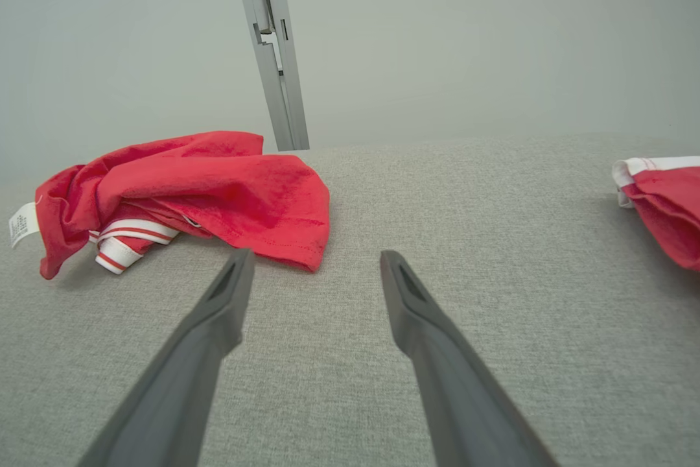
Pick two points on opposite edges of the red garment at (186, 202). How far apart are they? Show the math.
Actual size ~ 22.1 cm
Opposite edges: (36, 207), (328, 199)
Size in the image = sqrt((328 - 36)**2 + (207 - 199)**2) = 292 px
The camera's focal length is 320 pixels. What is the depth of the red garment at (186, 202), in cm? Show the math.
Depth = focal length * actual size / size in the image = 320 * 22.1 / 292 = 24.2 cm
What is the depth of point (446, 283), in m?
0.206
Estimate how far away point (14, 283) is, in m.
0.292
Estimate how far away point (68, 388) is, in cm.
19.5
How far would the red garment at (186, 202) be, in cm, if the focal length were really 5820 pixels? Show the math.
Depth = focal length * actual size / size in the image = 5820 * 22.1 / 292 = 440.5 cm
